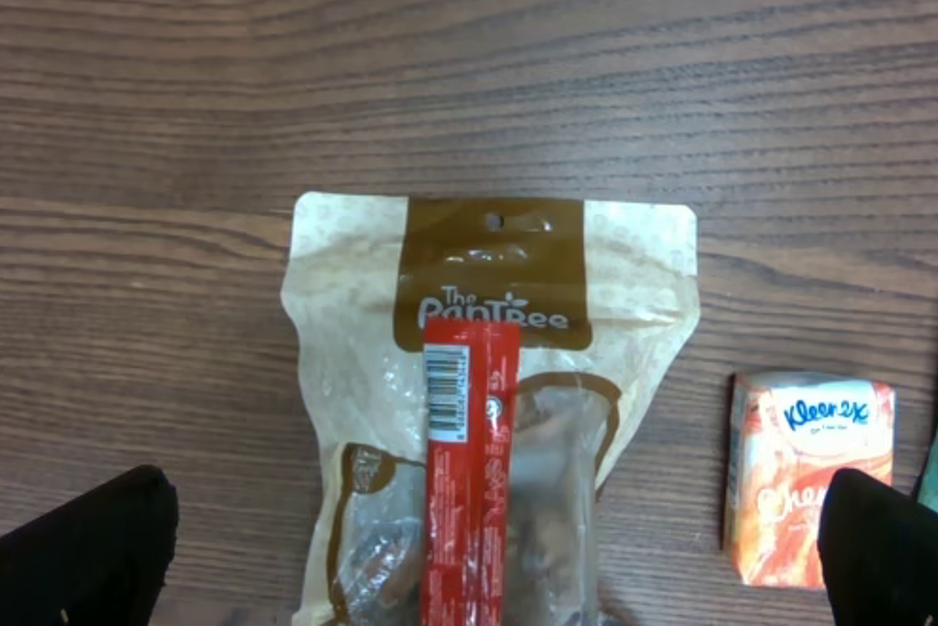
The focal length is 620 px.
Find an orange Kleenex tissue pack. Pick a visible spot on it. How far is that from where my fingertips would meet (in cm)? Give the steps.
Where the fingertips would meet: pixel (485, 504), depth ≈ 9.5 cm
Orange Kleenex tissue pack: pixel (811, 420), depth ≈ 21.8 cm
Ahead = object depth − fingertip depth = 21.8 − 9.5 = 12.3 cm
Right of the fingertips ≈ 11.5 cm
Down from the fingertips ≈ 1.4 cm
Distance = √(ahead² + right² + down²) = √(12.3² + 11.5² + 1.4²) = 16.9 cm
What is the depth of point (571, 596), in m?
0.213
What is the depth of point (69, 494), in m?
0.252
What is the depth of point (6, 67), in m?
0.245
